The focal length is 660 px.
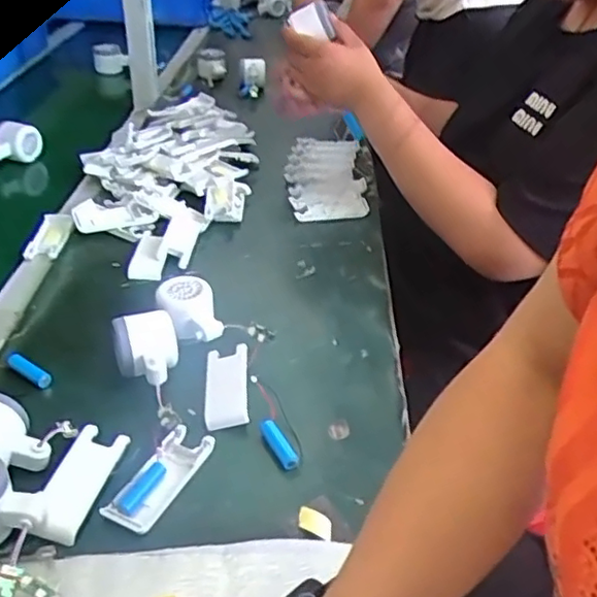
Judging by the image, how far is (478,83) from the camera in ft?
3.518

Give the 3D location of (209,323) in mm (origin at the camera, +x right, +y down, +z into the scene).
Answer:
(-90, 25, 669)

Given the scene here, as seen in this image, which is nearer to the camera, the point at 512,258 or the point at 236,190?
the point at 512,258

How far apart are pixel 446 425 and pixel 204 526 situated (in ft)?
0.862

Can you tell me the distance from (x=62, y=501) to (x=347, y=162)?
71.7 cm

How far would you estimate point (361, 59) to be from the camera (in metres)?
0.932

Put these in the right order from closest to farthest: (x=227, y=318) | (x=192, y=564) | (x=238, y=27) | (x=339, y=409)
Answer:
(x=192, y=564) < (x=339, y=409) < (x=227, y=318) < (x=238, y=27)

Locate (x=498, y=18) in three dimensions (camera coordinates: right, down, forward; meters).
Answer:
(0.373, -0.522, 1.222)

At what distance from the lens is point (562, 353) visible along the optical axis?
1.092 ft

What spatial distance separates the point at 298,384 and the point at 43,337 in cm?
26.3

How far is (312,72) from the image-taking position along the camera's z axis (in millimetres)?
884

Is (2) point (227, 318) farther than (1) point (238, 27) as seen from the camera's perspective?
No

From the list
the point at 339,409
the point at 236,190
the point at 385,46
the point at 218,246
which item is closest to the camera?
the point at 339,409

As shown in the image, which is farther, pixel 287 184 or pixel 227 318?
pixel 287 184

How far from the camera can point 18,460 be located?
537 mm

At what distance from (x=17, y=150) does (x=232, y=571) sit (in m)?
0.797

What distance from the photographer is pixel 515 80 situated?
38.45 inches

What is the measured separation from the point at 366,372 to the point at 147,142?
57.7 cm

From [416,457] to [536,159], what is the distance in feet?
1.977

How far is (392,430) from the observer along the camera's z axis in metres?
0.596

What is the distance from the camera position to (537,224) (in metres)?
0.846

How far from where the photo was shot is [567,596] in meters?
0.214

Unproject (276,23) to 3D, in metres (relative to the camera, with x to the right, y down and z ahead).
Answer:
(-0.066, -0.845, 2.021)
